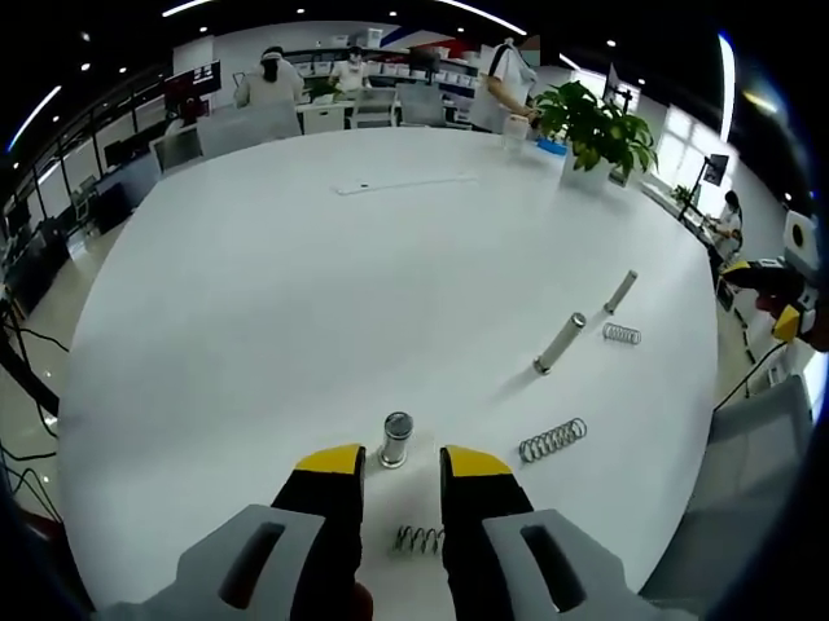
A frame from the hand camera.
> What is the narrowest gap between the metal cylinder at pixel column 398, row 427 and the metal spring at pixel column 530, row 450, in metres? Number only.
0.07
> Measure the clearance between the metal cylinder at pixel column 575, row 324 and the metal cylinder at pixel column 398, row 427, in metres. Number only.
0.12
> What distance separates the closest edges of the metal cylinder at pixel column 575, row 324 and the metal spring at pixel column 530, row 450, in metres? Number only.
0.04
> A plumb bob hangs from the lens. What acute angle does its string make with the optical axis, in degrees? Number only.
44
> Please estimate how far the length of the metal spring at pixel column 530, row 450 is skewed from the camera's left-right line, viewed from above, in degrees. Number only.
15
